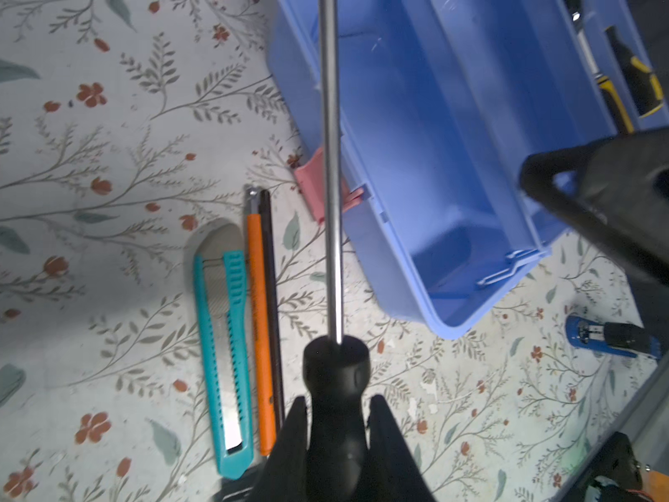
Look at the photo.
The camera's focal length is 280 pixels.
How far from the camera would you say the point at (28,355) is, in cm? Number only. 16.4
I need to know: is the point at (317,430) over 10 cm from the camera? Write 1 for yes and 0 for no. 0
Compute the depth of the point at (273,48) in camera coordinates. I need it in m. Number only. 0.225
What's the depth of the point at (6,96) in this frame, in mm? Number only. 177
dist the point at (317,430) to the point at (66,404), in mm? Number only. 181
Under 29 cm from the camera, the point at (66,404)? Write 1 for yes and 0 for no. 1
